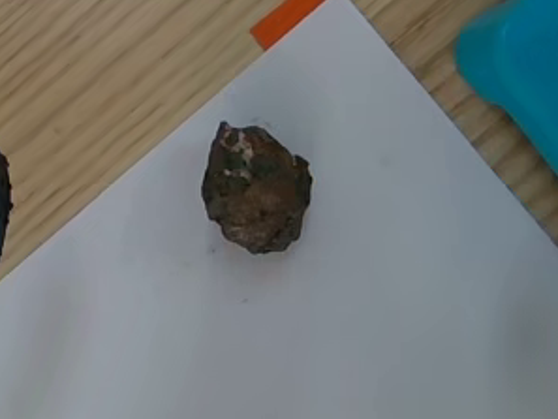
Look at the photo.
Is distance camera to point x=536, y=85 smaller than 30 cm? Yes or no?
yes
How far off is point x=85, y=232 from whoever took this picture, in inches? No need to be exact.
around 6 in
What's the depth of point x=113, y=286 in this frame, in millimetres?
around 158 mm
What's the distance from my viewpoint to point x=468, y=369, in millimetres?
around 168 mm
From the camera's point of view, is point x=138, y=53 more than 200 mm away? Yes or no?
no
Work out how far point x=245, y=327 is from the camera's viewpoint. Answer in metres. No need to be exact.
around 0.16 m
